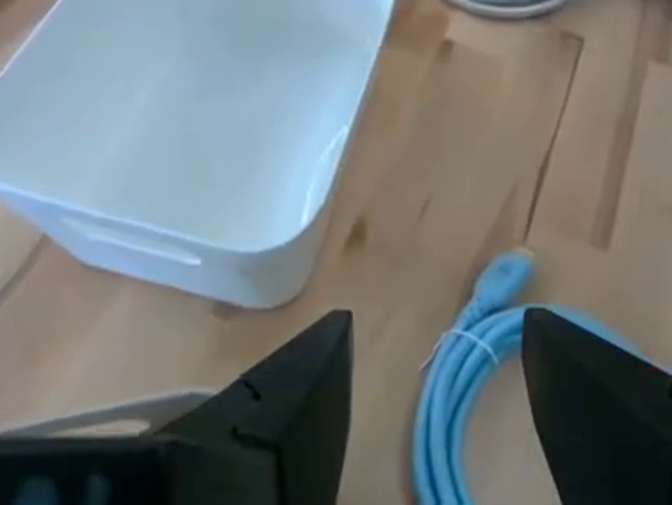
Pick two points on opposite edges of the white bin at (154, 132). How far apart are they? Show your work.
True size ~ 15.9 cm
Edge pixels: (33, 32), (350, 130)
Apparent size = sqrt((350 - 33)**2 + (130 - 32)**2) = 332 px
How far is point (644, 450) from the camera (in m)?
0.065
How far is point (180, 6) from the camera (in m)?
0.343
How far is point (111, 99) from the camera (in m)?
0.306
